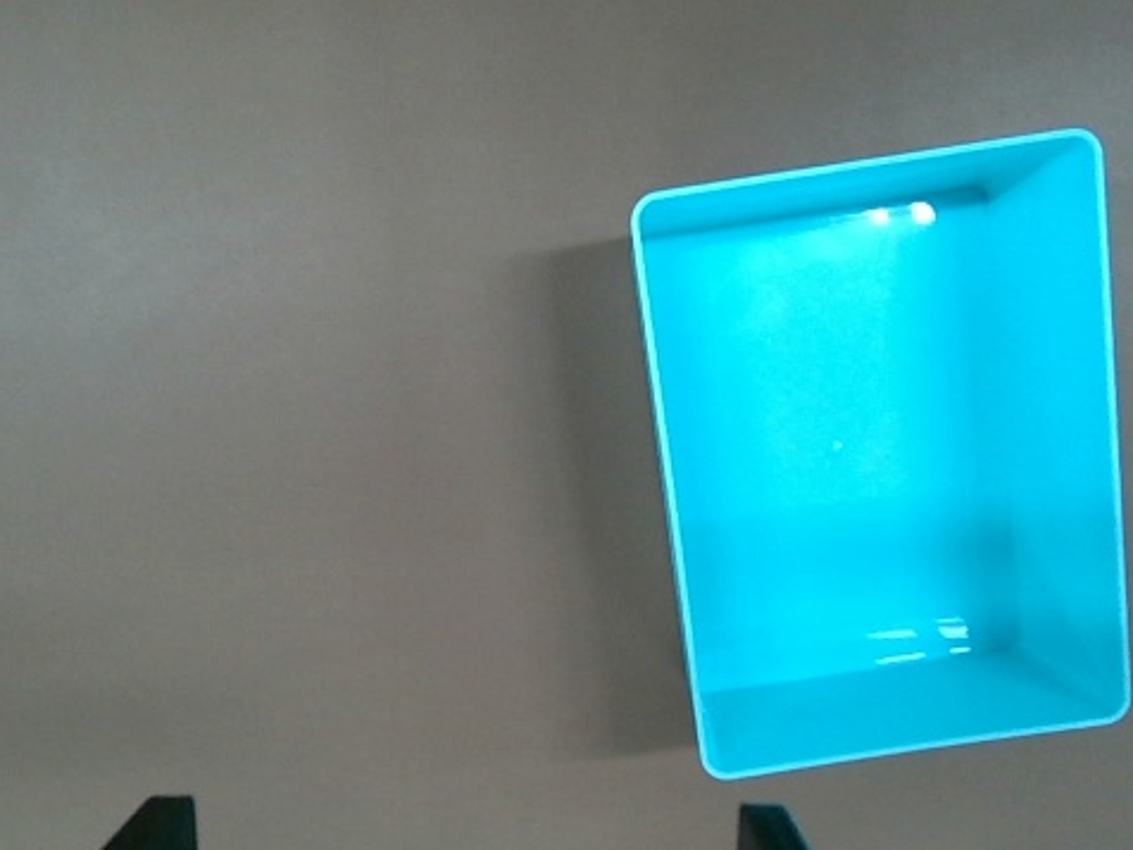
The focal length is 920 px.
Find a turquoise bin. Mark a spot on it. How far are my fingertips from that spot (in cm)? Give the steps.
Where the fingertips would meet: at (475, 820), depth ≈ 16.4 cm
Turquoise bin: at (881, 332), depth ≈ 57.6 cm
Forward = object depth − fingertip depth = 57.6 − 16.4 = 41.2 cm
Right of the fingertips ≈ 22.7 cm
Down from the fingertips ≈ -15.5 cm
Straight-line distance = √(forward² + right² + down²) = √(41.2² + 22.7² + (-15.5)²) = 49.5 cm
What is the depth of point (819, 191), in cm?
50.3
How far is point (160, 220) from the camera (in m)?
0.568
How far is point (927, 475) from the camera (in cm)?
58.9
